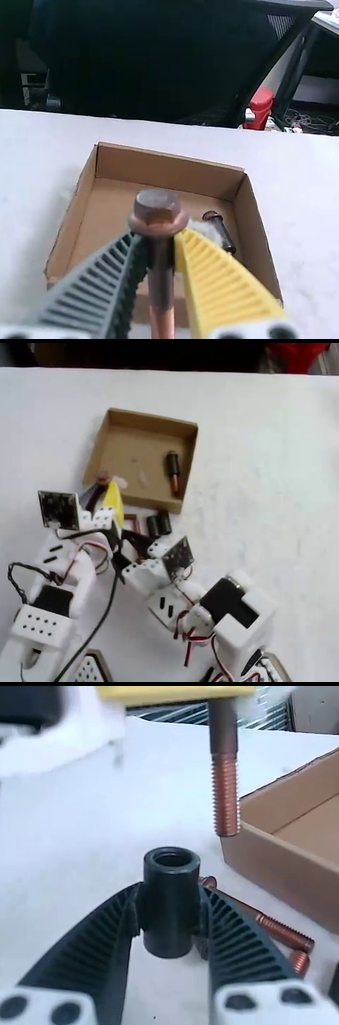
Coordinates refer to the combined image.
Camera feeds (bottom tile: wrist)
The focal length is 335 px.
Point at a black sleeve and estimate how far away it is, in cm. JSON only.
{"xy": [171, 892], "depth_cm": 10.9}
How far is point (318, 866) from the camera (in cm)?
15.8
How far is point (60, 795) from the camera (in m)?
0.376
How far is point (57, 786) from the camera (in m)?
0.402
